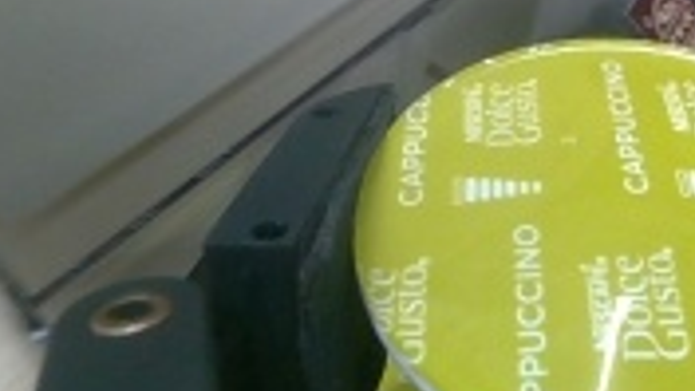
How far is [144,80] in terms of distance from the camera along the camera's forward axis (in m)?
0.105

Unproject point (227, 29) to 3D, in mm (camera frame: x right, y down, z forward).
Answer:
(-14, -20, 109)

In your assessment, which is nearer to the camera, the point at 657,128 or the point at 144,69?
the point at 657,128

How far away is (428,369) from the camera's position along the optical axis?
0.231 feet

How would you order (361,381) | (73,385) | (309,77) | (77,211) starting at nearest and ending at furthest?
(73,385)
(361,381)
(77,211)
(309,77)

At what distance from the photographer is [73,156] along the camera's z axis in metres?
0.103

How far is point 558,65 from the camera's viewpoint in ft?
0.294

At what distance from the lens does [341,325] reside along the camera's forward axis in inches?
3.16

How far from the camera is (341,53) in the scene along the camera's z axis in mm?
135

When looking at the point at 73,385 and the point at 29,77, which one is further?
the point at 29,77

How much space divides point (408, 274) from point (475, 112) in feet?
0.064

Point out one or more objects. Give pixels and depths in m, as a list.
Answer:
- yellow-green Dolce Gusto cappuccino capsule (637, 250): 0.074 m

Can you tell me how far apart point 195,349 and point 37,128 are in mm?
43

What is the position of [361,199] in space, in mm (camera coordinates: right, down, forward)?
(2, 0, 84)

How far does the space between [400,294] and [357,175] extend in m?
0.014

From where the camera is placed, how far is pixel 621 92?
8.5 centimetres

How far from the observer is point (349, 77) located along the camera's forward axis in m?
0.138

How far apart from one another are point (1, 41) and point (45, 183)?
0.71 inches
